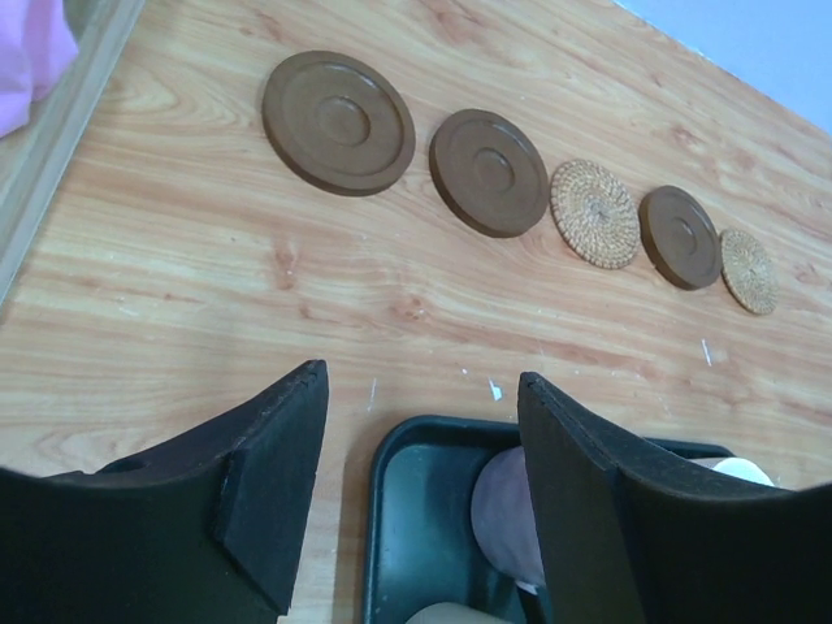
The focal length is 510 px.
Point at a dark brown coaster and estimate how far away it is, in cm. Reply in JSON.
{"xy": [336, 122], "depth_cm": 35.3}
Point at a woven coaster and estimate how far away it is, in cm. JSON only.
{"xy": [593, 208], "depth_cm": 45.5}
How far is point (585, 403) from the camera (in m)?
0.40
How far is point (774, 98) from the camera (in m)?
0.72
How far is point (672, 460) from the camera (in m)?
0.08
